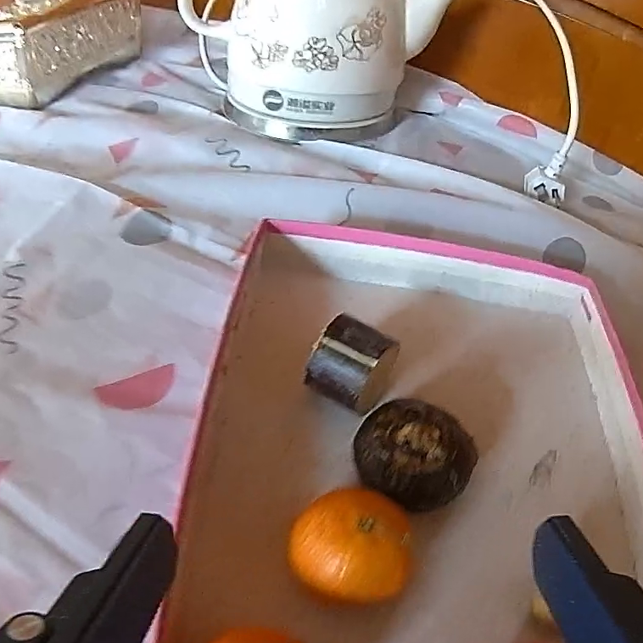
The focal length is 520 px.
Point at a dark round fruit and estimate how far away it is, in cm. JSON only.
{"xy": [410, 452], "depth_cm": 18.9}
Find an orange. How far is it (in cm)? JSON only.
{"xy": [349, 545], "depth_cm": 15.5}
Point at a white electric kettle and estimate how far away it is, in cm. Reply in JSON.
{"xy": [321, 31], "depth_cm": 32.2}
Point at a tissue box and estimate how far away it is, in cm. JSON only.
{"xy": [48, 39], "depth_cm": 35.9}
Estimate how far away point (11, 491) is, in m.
0.175
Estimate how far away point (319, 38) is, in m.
0.325
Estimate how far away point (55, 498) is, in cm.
17.9
